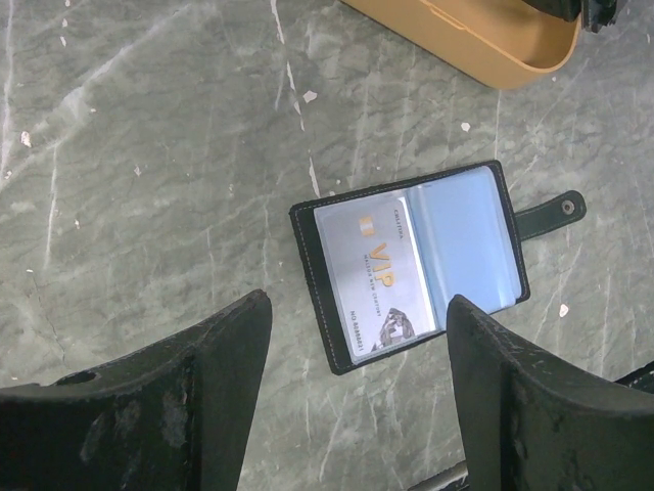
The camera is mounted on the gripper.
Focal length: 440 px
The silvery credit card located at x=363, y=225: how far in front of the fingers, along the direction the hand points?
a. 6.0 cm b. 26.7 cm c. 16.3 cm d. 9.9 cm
d
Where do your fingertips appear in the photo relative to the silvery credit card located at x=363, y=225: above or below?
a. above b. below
b
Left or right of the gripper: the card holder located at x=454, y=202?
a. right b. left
a
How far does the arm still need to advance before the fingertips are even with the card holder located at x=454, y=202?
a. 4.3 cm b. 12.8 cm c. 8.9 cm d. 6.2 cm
b
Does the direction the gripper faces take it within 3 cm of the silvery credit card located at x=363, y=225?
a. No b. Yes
a
